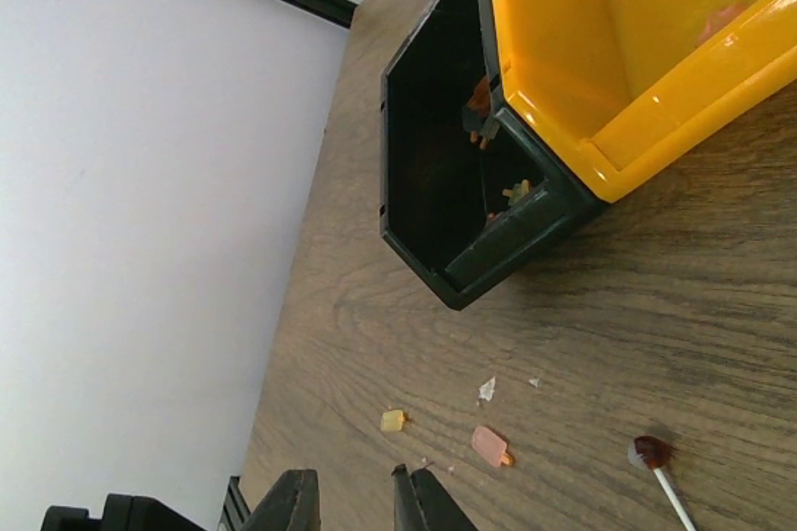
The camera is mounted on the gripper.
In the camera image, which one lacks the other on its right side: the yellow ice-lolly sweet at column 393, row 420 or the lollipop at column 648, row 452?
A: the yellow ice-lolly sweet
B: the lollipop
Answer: B
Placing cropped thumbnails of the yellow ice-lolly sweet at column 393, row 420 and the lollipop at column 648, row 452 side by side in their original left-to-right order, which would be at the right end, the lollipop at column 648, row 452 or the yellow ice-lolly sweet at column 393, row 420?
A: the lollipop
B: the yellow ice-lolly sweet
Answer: A
